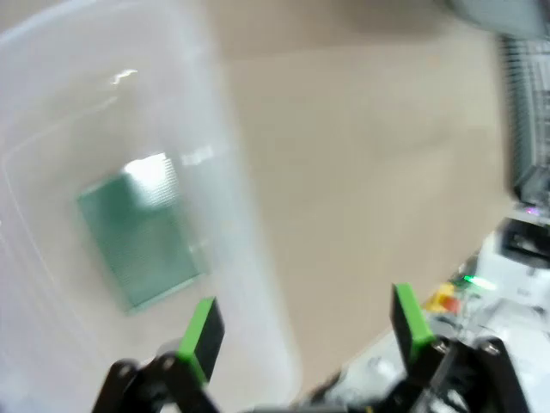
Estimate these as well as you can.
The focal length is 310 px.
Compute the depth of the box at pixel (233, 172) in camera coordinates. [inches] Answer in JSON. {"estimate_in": 11.2}
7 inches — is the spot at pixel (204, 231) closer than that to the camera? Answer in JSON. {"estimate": false}
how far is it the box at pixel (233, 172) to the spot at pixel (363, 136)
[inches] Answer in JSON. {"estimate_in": 6.4}
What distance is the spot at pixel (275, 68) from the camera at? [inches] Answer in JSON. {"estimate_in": 11.0}
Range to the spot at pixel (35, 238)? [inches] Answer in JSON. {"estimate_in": 8.3}
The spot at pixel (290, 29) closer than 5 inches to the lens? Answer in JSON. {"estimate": false}
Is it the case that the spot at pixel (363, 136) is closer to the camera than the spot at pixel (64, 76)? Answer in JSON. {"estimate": false}
